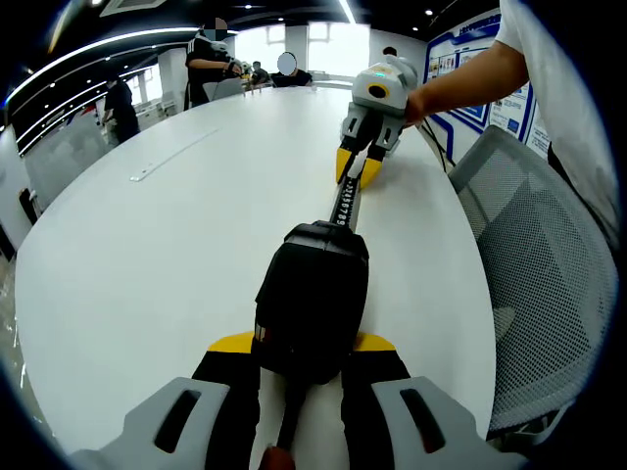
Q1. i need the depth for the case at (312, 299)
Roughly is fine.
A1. ~3 in

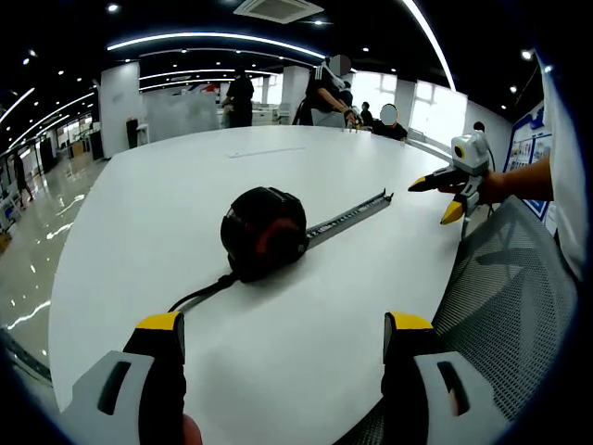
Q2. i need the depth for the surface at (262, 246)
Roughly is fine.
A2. ~6 in

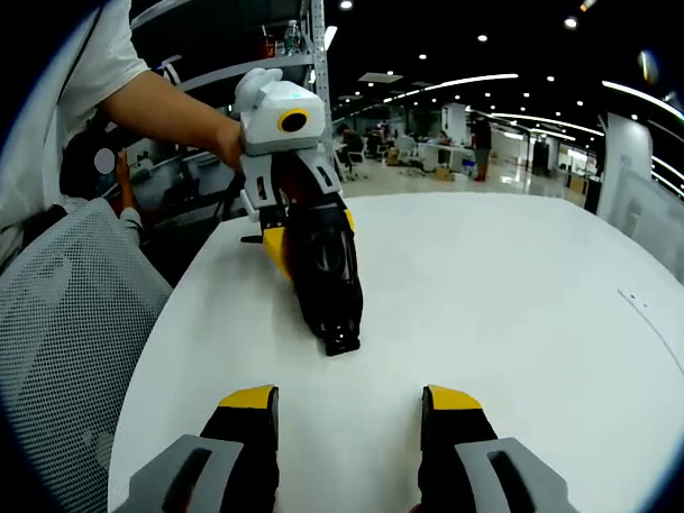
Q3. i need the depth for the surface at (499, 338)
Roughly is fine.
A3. ~6 in

